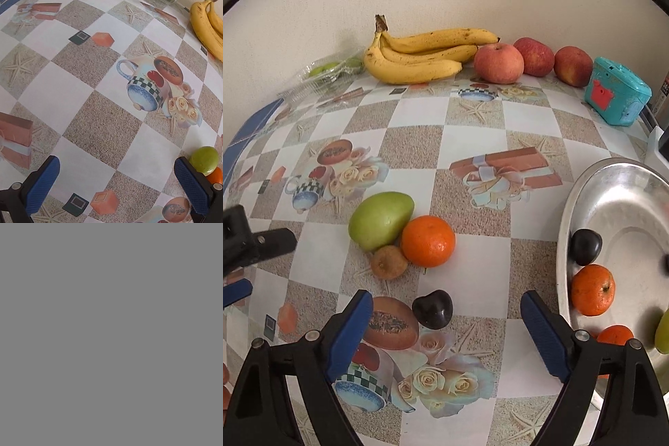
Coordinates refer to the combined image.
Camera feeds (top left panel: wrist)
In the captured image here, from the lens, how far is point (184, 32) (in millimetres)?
220

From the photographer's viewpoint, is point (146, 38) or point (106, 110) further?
point (146, 38)

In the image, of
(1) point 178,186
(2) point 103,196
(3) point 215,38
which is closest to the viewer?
(2) point 103,196

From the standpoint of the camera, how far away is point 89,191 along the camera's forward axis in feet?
0.41

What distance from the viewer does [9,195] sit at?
0.05 m

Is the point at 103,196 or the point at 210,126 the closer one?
the point at 103,196

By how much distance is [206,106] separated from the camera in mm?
186

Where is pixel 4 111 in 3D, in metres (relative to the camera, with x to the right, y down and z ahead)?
(-0.121, -0.001, 0.122)

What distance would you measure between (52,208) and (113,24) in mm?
255

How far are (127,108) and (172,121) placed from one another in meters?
0.06

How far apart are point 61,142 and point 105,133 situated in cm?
4.6

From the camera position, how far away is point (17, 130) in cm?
12.2

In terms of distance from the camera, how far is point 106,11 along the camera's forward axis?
18.4 centimetres

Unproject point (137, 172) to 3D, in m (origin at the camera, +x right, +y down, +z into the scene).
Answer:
(0.029, 0.067, 0.140)

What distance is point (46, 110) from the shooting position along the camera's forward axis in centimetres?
13.5

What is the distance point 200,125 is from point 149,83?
10.1 cm

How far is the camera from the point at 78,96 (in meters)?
0.15
